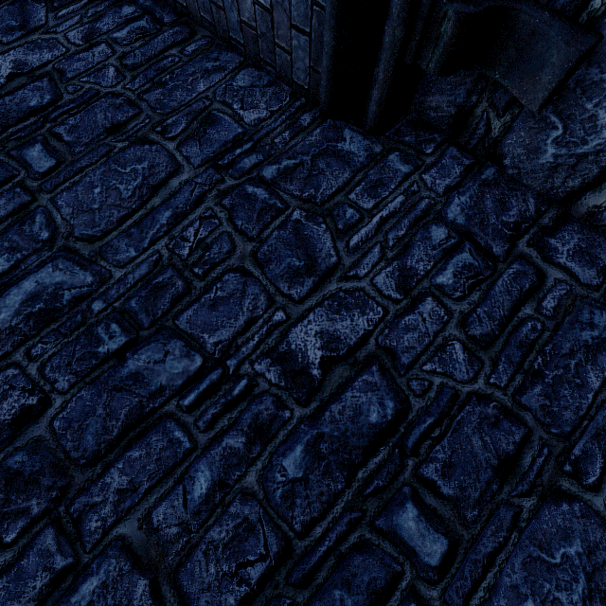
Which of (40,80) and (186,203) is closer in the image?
(186,203)

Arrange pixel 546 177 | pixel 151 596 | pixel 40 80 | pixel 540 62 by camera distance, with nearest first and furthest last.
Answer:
pixel 151 596 → pixel 540 62 → pixel 546 177 → pixel 40 80

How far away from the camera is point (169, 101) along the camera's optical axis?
98.5 inches

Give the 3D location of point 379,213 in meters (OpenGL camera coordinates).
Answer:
(0.55, 0.64, -2.18)

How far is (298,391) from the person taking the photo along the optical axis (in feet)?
5.85

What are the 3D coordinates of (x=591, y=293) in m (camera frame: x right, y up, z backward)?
(1.90, 0.07, -2.00)

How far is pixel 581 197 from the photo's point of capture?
2.08 metres

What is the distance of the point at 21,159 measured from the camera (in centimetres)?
230

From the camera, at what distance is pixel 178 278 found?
2.00 m

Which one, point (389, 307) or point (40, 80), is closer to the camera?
point (389, 307)

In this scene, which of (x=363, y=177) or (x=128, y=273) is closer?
(x=128, y=273)

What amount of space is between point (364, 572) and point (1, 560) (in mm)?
1810

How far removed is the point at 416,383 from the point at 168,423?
1458 millimetres

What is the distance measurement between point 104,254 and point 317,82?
79.0 inches

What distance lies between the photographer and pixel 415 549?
154cm

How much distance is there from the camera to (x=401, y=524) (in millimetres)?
1578

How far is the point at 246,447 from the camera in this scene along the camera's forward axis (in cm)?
169

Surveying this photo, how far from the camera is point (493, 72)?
1817mm

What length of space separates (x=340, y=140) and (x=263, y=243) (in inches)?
42.6

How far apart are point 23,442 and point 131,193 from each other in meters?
1.69

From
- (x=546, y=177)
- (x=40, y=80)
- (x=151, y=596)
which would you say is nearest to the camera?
(x=151, y=596)

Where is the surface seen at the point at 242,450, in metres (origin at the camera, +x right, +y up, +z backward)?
(-0.33, -0.82, -1.68)

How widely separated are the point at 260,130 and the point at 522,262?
217cm
